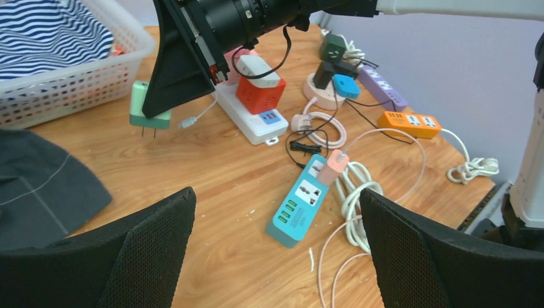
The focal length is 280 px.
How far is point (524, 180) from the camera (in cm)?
36.1
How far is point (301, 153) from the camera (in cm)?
51.4
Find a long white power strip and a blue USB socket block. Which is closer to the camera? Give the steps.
Long white power strip: pixel (263, 126), depth ≈ 48.1 cm
Blue USB socket block: pixel (288, 227), depth ≈ 37.2 cm
Depths: 37.2 < 48.1
Closer to the camera: blue USB socket block
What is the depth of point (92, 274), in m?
0.067
